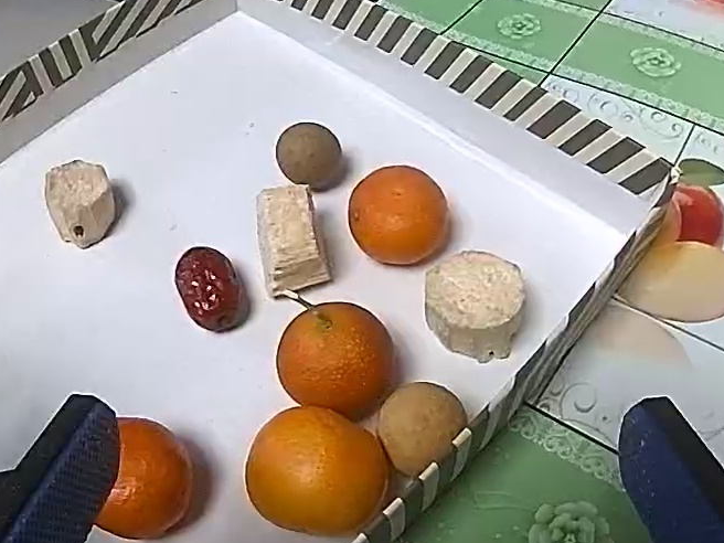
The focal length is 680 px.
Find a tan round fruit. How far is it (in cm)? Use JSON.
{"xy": [421, 427], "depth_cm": 15.9}
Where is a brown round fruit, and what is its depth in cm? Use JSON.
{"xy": [310, 153], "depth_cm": 22.7}
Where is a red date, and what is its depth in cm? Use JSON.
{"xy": [211, 289], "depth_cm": 20.0}
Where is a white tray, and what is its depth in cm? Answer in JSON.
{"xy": [172, 74], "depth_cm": 29.3}
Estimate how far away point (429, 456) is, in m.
0.156
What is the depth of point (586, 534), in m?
0.156
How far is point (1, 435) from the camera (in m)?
0.186
